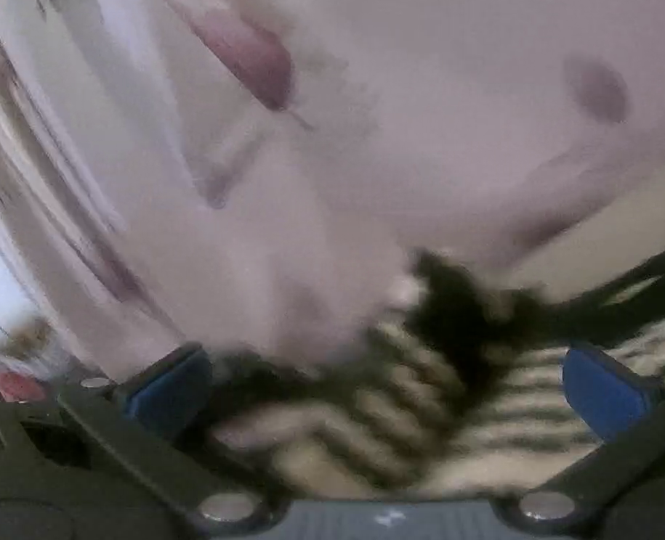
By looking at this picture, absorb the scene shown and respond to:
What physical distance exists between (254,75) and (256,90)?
17 mm

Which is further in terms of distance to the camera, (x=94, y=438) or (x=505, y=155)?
(x=505, y=155)

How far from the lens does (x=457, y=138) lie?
52.6cm

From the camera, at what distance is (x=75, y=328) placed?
46.31 inches

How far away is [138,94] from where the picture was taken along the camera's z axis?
756 millimetres

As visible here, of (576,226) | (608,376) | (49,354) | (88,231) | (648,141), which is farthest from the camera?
(49,354)

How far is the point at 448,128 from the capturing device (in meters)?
0.525

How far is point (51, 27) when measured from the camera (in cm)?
74.7

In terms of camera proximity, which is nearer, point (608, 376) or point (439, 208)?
point (608, 376)

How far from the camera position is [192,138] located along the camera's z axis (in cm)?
75.0

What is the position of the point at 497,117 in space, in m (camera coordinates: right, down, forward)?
(0.160, -0.149, 0.499)

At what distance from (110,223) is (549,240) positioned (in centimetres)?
66.9

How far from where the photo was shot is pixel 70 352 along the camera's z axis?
3.865 ft

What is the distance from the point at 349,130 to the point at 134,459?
51.8 centimetres

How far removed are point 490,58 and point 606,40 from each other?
4.44 inches

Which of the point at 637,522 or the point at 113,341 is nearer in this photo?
the point at 637,522

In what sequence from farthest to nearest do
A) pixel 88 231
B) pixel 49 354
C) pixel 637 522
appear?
1. pixel 49 354
2. pixel 88 231
3. pixel 637 522

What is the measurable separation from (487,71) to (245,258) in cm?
46.9

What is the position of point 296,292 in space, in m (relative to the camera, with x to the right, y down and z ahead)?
(-0.055, 0.033, 0.814)

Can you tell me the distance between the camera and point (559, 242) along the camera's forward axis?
1.679ft

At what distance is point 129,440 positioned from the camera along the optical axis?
0.071 m

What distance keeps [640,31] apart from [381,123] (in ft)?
0.901

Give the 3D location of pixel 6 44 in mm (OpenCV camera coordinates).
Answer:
(-582, -370, 763)
